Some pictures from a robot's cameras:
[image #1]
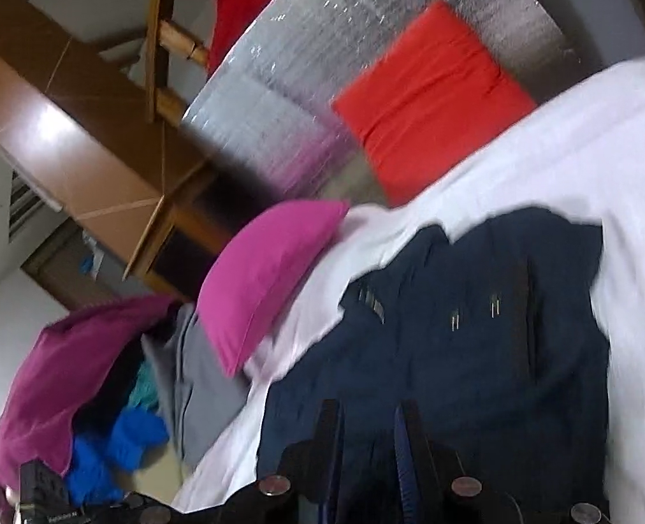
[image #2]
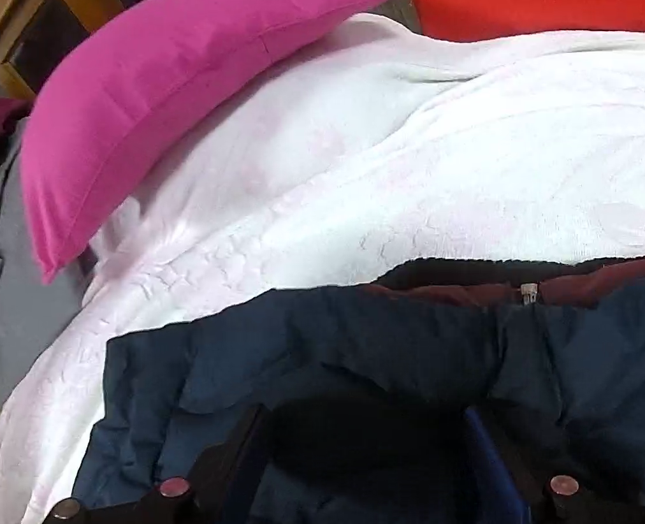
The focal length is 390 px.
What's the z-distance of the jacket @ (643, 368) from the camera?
The depth is 0.087 m.

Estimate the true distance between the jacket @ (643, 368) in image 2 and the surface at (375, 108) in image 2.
Just about 0.290 m.

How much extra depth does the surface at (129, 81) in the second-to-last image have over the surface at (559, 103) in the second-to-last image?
Roughly 0.672 m.

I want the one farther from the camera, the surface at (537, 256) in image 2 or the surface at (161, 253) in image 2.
The surface at (161, 253) in image 2 is deeper.

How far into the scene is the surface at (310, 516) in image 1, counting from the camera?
Roughly 0.070 m.

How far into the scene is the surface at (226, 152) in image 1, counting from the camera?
The camera is 1.173 m from the surface at (226, 152) in image 1.

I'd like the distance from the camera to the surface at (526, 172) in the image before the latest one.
0.491 m or so.

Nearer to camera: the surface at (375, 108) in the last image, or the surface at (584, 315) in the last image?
Should be the surface at (584, 315) in the last image.

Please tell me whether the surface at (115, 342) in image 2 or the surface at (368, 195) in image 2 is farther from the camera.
Probably the surface at (368, 195) in image 2.

